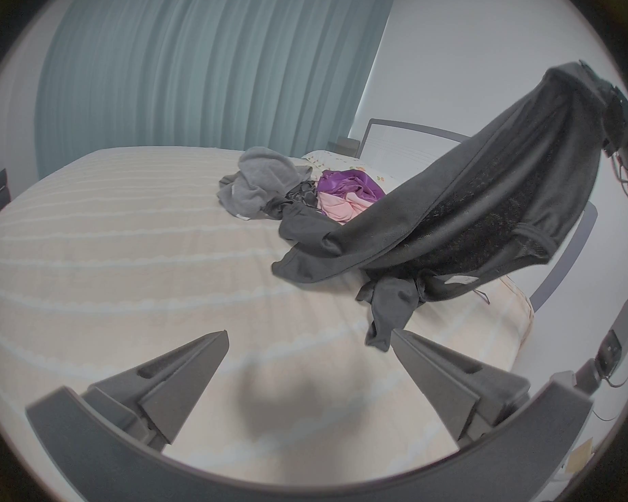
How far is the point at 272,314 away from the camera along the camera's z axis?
193 millimetres

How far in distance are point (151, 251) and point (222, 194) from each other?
7.54 inches

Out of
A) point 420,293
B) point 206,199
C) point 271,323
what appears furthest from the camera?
point 206,199

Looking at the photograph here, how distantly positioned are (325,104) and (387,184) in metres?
1.077

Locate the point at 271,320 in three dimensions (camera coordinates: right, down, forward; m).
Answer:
(-0.047, 0.078, 0.187)

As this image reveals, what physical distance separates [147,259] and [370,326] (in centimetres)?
31.9

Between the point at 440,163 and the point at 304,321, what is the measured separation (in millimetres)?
215

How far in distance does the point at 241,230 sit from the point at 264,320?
0.605ft

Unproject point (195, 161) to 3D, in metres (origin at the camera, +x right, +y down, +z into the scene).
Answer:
(-0.493, -0.372, 0.599)

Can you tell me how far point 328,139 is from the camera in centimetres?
150.1

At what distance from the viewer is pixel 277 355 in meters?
0.158

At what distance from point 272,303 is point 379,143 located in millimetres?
1312

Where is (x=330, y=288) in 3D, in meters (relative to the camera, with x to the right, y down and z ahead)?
(0.023, 0.055, 0.252)

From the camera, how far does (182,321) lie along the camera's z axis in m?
0.150

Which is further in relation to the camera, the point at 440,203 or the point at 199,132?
the point at 199,132

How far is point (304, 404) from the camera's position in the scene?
12.5cm

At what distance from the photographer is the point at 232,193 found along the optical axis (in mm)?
326

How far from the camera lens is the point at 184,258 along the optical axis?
21.4cm

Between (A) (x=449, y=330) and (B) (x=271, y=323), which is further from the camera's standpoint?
(A) (x=449, y=330)

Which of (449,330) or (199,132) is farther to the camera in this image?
(199,132)

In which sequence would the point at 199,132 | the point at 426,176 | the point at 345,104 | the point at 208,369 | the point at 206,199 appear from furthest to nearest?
the point at 345,104, the point at 199,132, the point at 206,199, the point at 426,176, the point at 208,369

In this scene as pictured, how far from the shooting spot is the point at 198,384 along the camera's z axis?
60 mm

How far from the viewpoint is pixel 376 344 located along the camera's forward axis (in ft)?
0.626
